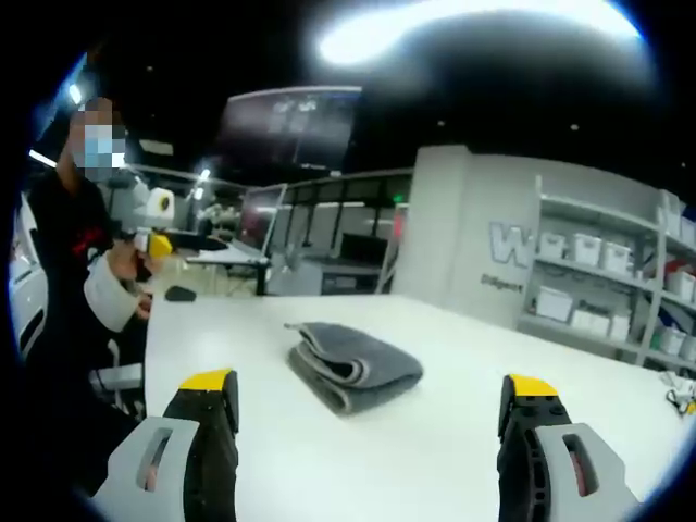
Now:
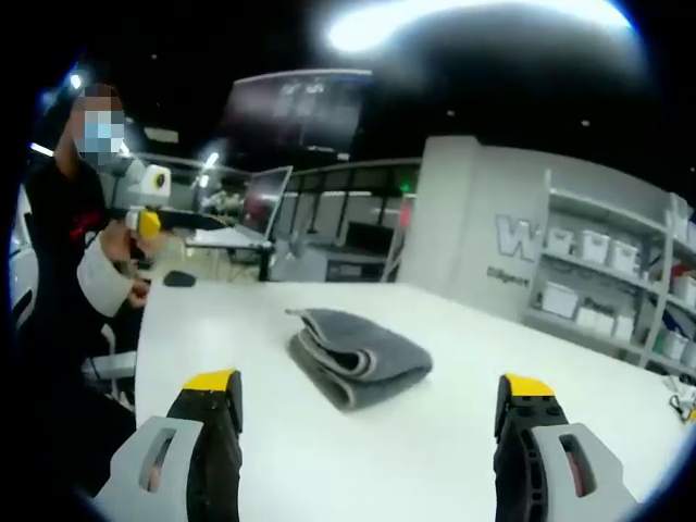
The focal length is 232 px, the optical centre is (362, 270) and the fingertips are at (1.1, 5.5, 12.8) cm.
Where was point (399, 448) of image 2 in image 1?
[392, 449]
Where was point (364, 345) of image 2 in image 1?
[358, 355]
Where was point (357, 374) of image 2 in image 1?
[351, 382]
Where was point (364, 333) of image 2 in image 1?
[358, 344]
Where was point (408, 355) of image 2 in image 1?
[399, 363]
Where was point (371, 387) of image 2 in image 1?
[365, 393]
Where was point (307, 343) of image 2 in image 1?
[305, 354]
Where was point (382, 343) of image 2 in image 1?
[375, 353]
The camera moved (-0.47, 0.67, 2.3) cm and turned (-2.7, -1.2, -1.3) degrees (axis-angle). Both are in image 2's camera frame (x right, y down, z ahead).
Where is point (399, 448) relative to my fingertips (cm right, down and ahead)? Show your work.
In image 1: (392, 449)
Lens distortion: too large to triangulate
Estimated depth ≈ 19.6 cm
Right of the camera ≈ 4.1 cm
Down from the camera ≈ 19.6 cm
From the fingertips = (right, down, depth) − fingertips = (4.1, 19.6, 19.6) − (1.1, 5.5, 12.8) = (3.0, 14.1, 6.8) cm
If I closed now, would that point be between the fingertips? no
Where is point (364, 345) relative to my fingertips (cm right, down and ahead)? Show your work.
In image 1: (358, 355)
Lens distortion: small
Corrected for the turn = (358, 355) rotated by (2.7, 1.2, 1.3) degrees = (361, 343)
Parallax in x = 361 − 364 = -3 px, too small to triangulate
Estimated depth ≈ 31.0 cm
Right of the camera ≈ 0.4 cm
Down from the camera ≈ 10.4 cm
From the fingertips = (right, down, depth) − fingertips = (0.4, 10.4, 31.0) − (1.1, 5.5, 12.8) = (-0.7, 4.9, 18.2) cm
If I closed now, would that point be between the fingertips? no
